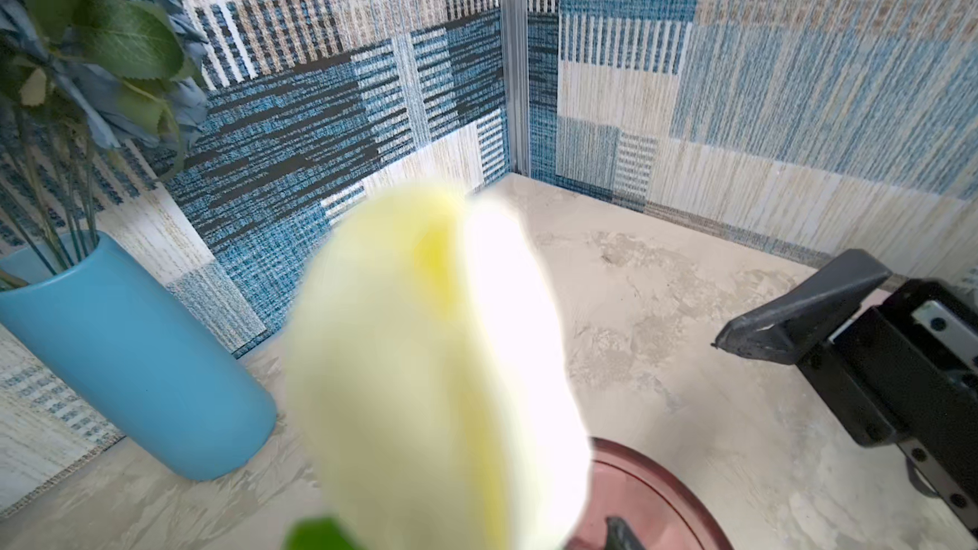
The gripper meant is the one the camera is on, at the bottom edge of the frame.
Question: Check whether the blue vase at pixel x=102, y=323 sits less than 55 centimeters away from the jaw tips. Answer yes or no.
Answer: Yes.

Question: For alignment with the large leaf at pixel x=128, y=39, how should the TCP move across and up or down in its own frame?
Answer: 19.9 centimeters left, then 12.4 centimeters up.

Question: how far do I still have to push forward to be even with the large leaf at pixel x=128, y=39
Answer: 17.8 centimeters.

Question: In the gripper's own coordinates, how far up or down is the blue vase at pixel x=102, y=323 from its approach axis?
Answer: 2.7 centimeters down.

